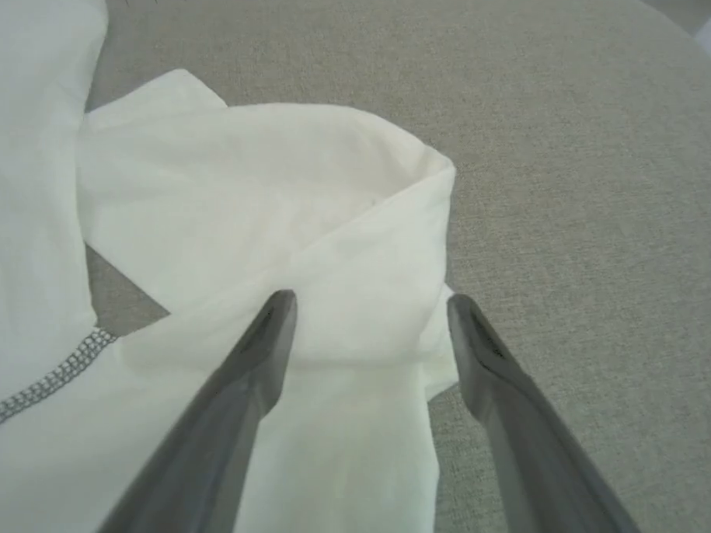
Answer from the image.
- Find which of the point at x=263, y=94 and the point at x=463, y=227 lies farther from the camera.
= point at x=263, y=94
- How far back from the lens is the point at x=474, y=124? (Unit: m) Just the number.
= 0.215
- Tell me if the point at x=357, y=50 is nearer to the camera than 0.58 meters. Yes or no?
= Yes.
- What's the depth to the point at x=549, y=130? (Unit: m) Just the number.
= 0.217
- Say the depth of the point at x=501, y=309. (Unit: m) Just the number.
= 0.162
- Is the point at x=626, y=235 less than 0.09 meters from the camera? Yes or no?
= No.
